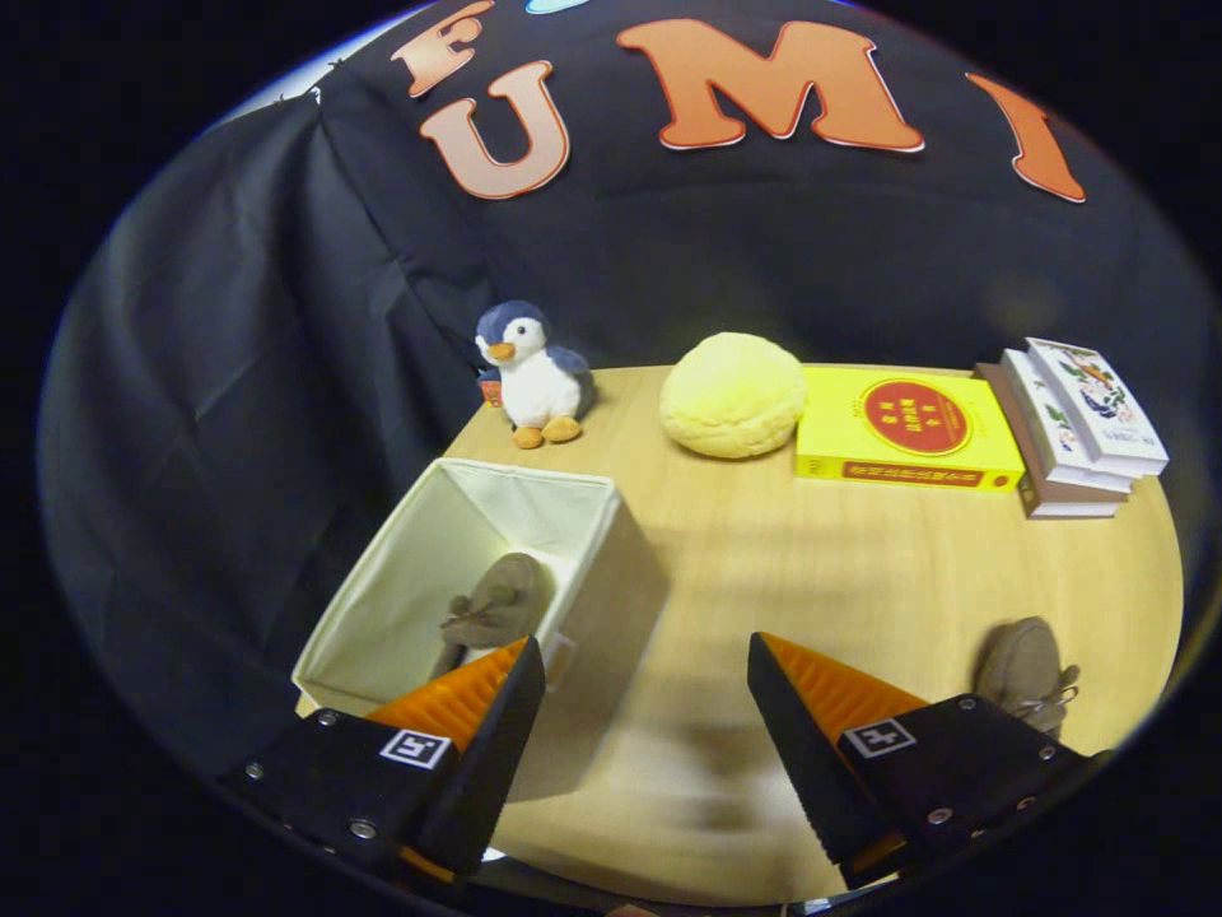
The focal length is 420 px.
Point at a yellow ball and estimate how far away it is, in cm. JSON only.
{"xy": [735, 386], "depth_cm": 39.2}
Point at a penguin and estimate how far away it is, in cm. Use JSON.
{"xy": [547, 390], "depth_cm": 52.5}
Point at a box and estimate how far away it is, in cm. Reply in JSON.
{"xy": [899, 428], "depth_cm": 38.2}
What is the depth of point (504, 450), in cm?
60.8
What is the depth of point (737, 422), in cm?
40.2
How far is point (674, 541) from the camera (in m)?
0.414
